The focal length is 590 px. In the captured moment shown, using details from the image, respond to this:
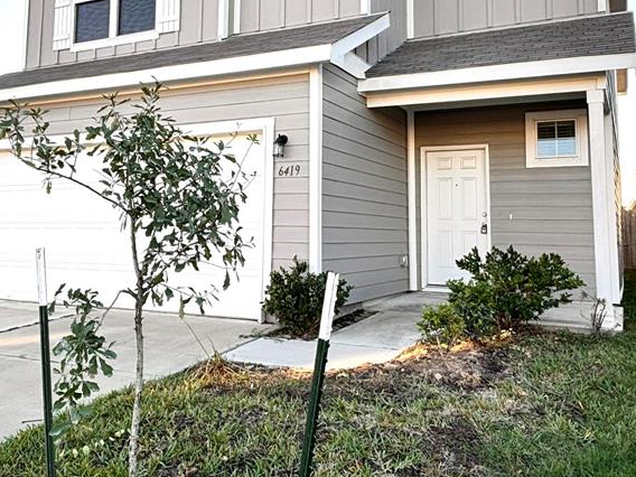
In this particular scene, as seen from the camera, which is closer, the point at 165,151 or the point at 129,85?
the point at 165,151

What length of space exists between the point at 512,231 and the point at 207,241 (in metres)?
6.52

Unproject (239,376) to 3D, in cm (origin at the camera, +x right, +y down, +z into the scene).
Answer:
(-56, 95, 428)

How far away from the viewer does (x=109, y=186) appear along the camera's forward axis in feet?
7.17

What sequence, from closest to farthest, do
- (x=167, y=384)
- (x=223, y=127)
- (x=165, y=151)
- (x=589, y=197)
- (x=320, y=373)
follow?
1. (x=320, y=373)
2. (x=165, y=151)
3. (x=167, y=384)
4. (x=223, y=127)
5. (x=589, y=197)

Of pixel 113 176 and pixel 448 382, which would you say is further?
pixel 448 382

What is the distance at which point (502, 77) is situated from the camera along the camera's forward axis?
6417 millimetres

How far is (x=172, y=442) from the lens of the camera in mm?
3068

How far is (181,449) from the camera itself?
119 inches

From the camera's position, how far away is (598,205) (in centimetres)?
677

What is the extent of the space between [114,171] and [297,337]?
3.87 m

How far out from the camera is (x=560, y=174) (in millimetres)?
7881

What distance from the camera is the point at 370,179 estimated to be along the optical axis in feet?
24.1

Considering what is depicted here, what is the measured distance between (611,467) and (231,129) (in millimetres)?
4747

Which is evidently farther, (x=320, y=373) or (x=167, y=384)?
(x=167, y=384)

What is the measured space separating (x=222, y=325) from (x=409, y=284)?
318 cm

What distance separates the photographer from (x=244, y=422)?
3.39 metres

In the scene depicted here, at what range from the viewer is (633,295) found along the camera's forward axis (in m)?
9.96

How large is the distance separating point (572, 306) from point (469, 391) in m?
3.66

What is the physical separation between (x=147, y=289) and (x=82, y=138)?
5.42 metres

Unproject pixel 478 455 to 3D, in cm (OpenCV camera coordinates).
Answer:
(77, 103, 308)

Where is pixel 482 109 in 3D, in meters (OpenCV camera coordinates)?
(2.28, -1.83, 8.24)

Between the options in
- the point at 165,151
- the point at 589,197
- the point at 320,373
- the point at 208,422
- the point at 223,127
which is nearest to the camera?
the point at 320,373
